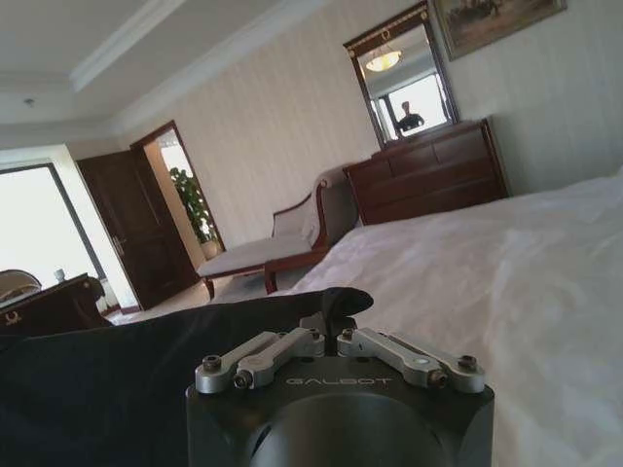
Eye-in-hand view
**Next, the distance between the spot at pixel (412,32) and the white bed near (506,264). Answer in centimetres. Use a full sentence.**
The distance of the spot at pixel (412,32) from the white bed near (506,264) is about 285.9 cm.

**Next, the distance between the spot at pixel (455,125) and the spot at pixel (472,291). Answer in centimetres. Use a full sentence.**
The distance of the spot at pixel (455,125) from the spot at pixel (472,291) is about 268.5 cm.

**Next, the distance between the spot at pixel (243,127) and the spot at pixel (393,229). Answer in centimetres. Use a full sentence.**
The distance of the spot at pixel (243,127) from the spot at pixel (393,229) is about 311.8 cm.

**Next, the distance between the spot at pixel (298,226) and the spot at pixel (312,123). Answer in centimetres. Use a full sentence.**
The distance of the spot at pixel (298,226) from the spot at pixel (312,123) is about 105.0 cm.

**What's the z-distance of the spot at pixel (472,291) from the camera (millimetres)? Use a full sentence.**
The spot at pixel (472,291) lies at roughly 770 mm from the camera.

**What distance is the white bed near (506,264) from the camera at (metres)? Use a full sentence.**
The distance between the lens and the white bed near (506,264) is 0.822 m.

